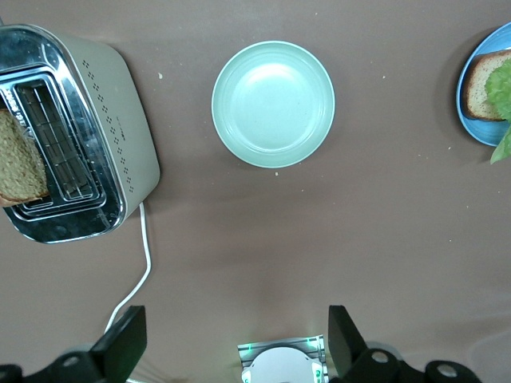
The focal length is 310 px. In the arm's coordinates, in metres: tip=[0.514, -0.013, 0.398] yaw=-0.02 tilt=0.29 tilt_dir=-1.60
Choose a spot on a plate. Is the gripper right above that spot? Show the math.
Plate: pixel (274, 99)
Where the gripper would land: (251, 145)
Gap right in the image ≈ 0.038 m
Gap up in the image ≈ 0.076 m
Image right, in the arm's axes = (cos(yaw), sin(yaw)) = (cos(-0.02), sin(-0.02)) = (1.000, -0.020)
Image up, in the arm's axes = (-sin(yaw), cos(yaw)) = (0.020, 1.000)
Move = gap right × image right + gap up × image up = 0.038 × (1.000, -0.020) + 0.076 × (0.020, 1.000) = (0.040, 0.075) m
Target = tip + move = (0.514, -0.013) + (0.040, 0.075) = (0.554, 0.062) m
Length of the move = √(0.040² + 0.075²) = 0.085 m
Lined up (within 0.02 m)? 0.085 ≥ 0.02, so no
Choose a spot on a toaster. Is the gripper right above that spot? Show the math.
Toaster: pixel (68, 89)
Where the gripper would land: (251, 145)
Gap right in the image ≈ -0.195 m
Gap up in the image ≈ 0.104 m
Image right, in the arm's axes = (cos(yaw), sin(yaw)) = (cos(-0.02), sin(-0.02)) = (1.000, -0.020)
Image up, in the arm's axes = (-sin(yaw), cos(yaw)) = (0.020, 1.000)
Move = gap right × image right + gap up × image up = -0.195 × (1.000, -0.020) + 0.104 × (0.020, 1.000) = (-0.193, 0.108) m
Target = tip + move = (0.514, -0.013) + (-0.193, 0.108) = (0.321, 0.095) m
Length of the move = √((-0.193)² + 0.108²) = 0.221 m
Lined up (within 0.02 m)? 0.221 ≥ 0.02, so no
